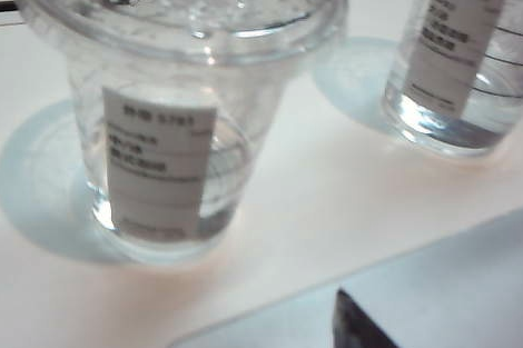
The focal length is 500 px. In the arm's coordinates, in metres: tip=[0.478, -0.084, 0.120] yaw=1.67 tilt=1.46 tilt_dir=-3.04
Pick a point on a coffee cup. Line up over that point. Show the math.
Coffee cup: pixel (175, 72)
Where the gripper would land: below the image
Offset right in the image ≈ 0.000 m
Offset up in the image ≈ 0.058 m
Image right, in the arm's axes = (cos(yaw), sin(yaw)) = (cos(1.67), sin(1.67)) = (-0.099, 0.995)
Image up, in the arm's axes = (-sin(yaw), cos(yaw)) = (-0.995, -0.099)
Move = offset right · image right + offset up · image up = 0.000 · (-0.099, 0.995) + 0.058 · (-0.995, -0.099) = (-0.058, -0.006) m
Target = tip + move = (0.478, -0.084) + (-0.058, -0.006) = (0.420, -0.090) m
Length of the move = √((-0.058)² + (-0.006)²) = 0.058 m
Lined up before moving (within 0.02 m)? 0.058 ≥ 0.02, so no
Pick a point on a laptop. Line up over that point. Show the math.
Laptop: pixel (459, 295)
Where the gripper would land: below the image
Offset right in the image ≈ 0.105 m
Offset up in the image ≈ 0.055 m
Image right, in the arm's axes = (cos(yaw), sin(yaw)) = (cos(1.67), sin(1.67)) = (-0.099, 0.995)
Image up, in the arm's axes = (-sin(yaw), cos(yaw)) = (-0.995, -0.099)
Move = offset right · image right + offset up · image up = 0.105 · (-0.099, 0.995) + 0.055 · (-0.995, -0.099) = (-0.065, 0.099) m
Target = tip + move = (0.478, -0.084) + (-0.065, 0.099) = (0.413, 0.015) m
Length of the move = √((-0.065)² + 0.099²) = 0.118 m
Lined up before moving (within 0.02 m)? 0.118 ≥ 0.02, so no
